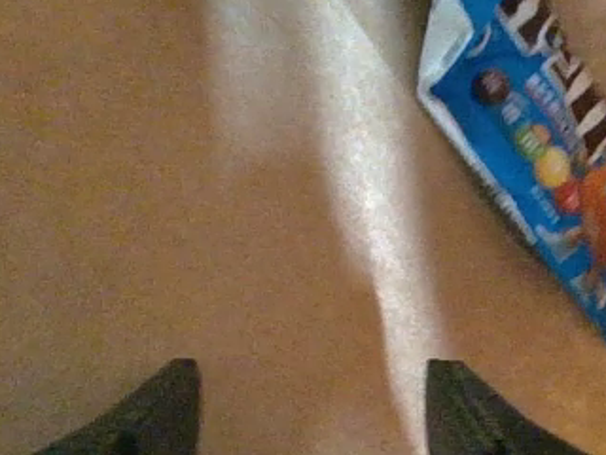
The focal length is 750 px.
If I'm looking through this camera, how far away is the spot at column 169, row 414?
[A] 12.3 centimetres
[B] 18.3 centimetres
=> A
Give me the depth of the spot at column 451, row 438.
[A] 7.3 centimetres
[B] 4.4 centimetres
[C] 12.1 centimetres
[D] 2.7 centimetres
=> C
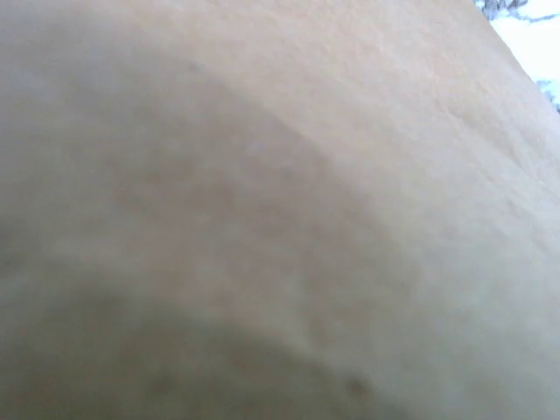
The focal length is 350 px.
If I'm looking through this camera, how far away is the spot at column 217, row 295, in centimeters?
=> 1.5 centimetres
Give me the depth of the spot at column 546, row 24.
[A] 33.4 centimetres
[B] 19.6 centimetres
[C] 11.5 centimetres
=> B
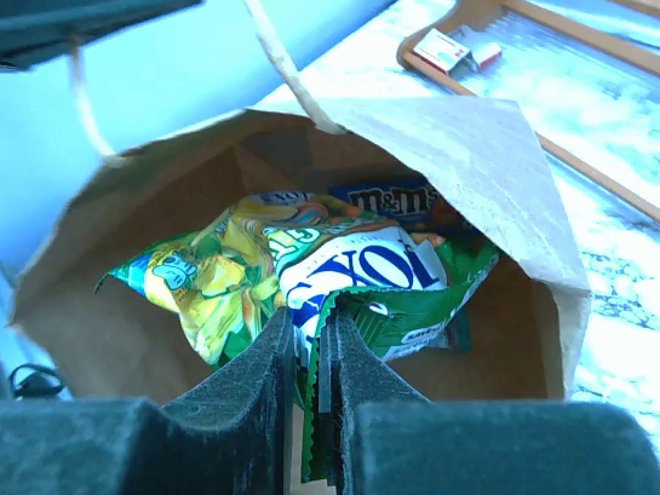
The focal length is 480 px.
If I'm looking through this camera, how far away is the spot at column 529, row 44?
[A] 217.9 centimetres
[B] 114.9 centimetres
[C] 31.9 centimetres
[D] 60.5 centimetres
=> D
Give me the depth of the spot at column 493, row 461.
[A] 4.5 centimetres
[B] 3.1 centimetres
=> B
